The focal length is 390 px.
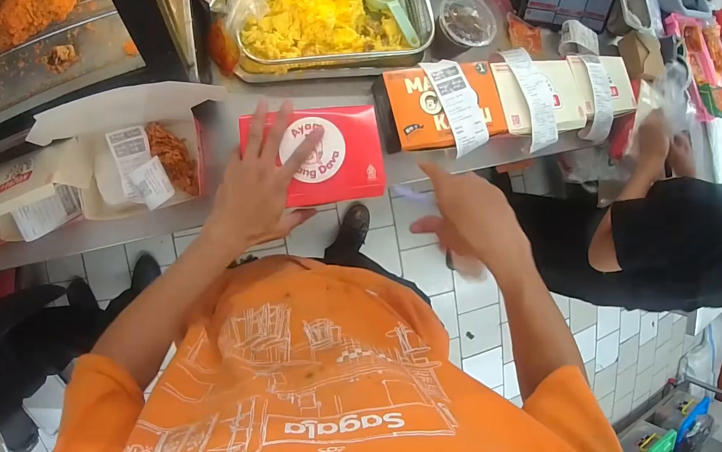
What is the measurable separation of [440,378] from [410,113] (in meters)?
0.335

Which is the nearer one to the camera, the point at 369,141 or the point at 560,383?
the point at 560,383

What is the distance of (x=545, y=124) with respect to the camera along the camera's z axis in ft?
1.772

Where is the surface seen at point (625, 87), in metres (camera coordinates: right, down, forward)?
(0.517, -0.258, 0.580)

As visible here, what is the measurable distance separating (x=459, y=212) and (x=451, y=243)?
3.3cm

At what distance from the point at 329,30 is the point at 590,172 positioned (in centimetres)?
95.4

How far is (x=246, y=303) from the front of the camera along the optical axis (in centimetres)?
43.6

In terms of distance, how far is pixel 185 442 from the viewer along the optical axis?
230 mm

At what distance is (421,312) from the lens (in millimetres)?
482

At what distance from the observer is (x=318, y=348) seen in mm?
342

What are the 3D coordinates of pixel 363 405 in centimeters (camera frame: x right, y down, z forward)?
(0.3, 13.6, 27.0)

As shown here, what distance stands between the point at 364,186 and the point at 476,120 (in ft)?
0.630

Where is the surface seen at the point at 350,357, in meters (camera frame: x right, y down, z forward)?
(-0.008, 0.114, 0.322)

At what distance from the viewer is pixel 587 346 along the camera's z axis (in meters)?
1.661

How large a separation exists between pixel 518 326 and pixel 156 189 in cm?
44.8

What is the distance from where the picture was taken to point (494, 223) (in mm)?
347

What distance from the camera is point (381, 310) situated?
0.421 metres

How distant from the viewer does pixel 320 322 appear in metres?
0.372

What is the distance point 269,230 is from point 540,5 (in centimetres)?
60.8
